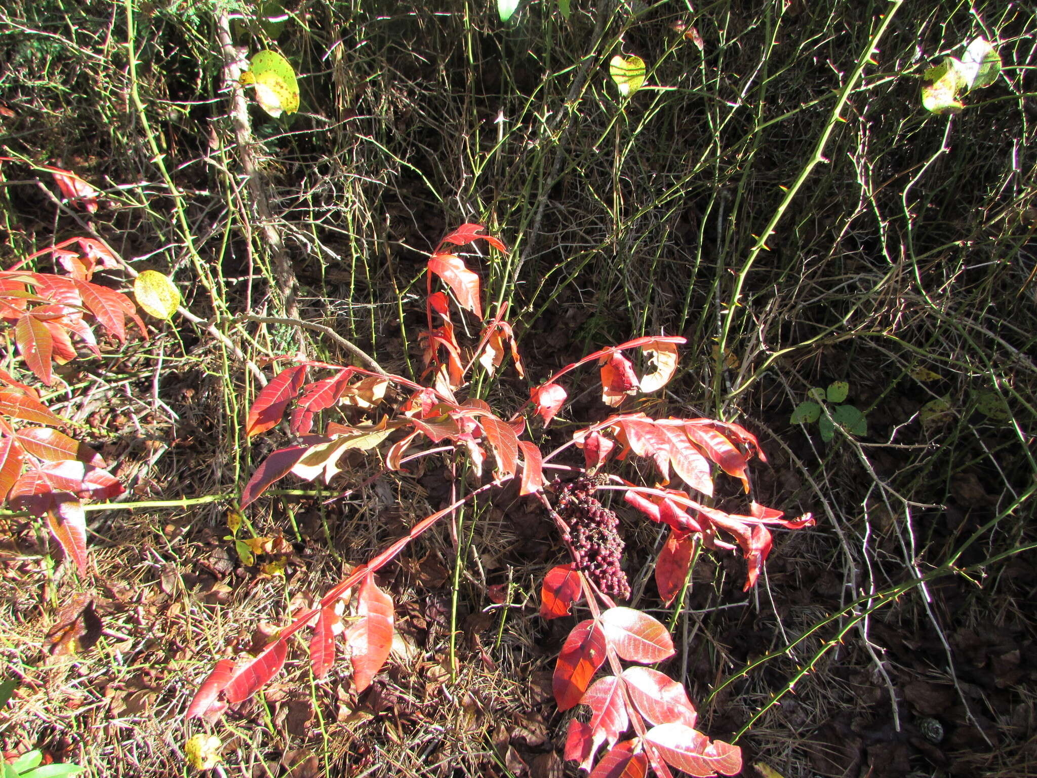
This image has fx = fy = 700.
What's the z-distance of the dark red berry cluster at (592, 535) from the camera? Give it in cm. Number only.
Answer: 49.8
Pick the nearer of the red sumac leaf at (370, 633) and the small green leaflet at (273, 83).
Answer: red sumac leaf
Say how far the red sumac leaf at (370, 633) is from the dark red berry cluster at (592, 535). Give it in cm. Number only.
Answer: 16.4
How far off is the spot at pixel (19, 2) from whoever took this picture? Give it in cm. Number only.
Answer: 73.7
